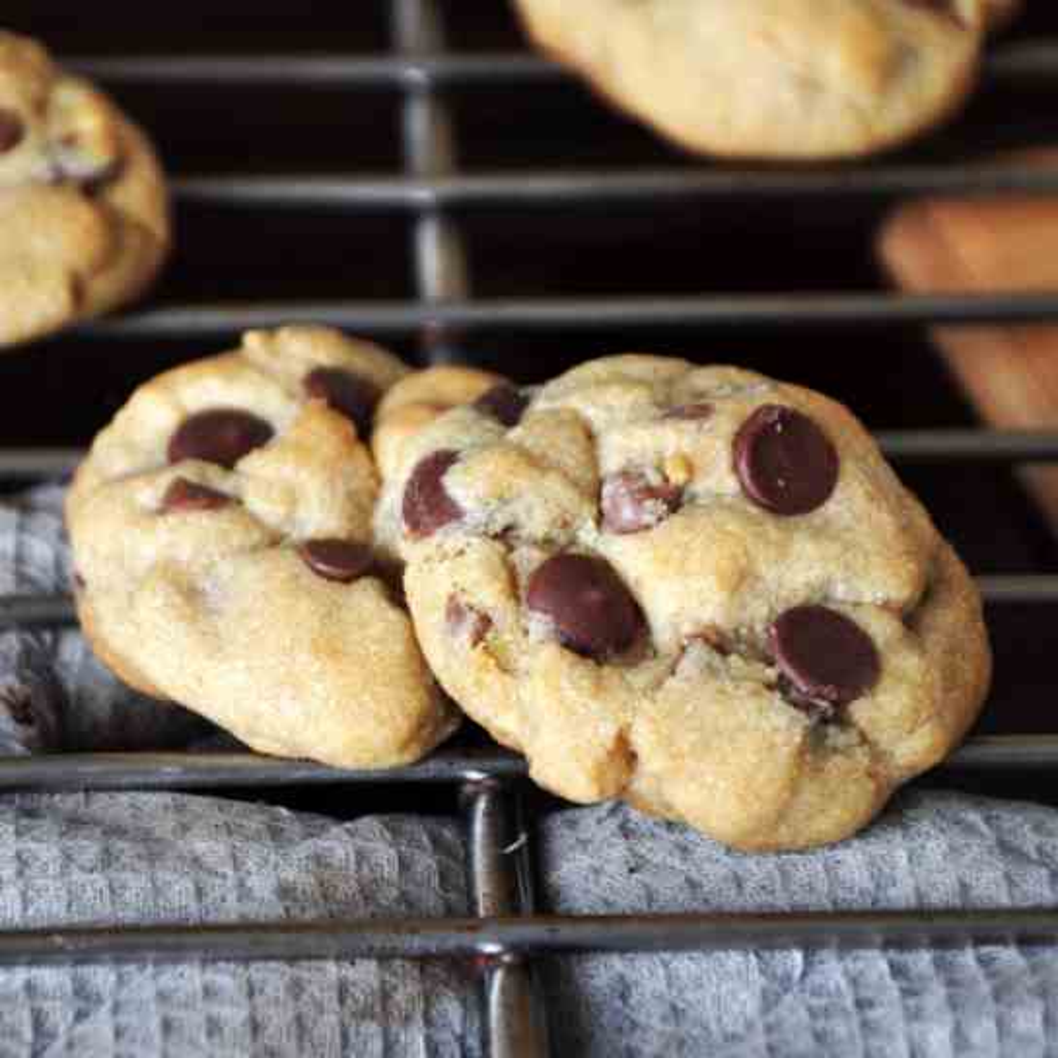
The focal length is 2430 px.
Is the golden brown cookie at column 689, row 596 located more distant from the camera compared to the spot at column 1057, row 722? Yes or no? no
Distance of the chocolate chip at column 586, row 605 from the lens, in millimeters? The depth of the chocolate chip at column 586, row 605 is 230 millimeters.
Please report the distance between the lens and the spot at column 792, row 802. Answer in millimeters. The depth of the spot at column 792, row 802 is 226 millimeters.
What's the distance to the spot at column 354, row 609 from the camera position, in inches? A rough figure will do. The distance from the camera to the spot at column 354, row 609 is 9 inches.
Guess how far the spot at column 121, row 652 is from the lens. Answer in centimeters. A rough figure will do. From the lens, the spot at column 121, row 652 is about 24 centimeters away.
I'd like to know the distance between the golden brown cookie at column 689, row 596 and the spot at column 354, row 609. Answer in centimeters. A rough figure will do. The direct distance between the golden brown cookie at column 689, row 596 and the spot at column 354, row 609 works out to 3 centimeters.
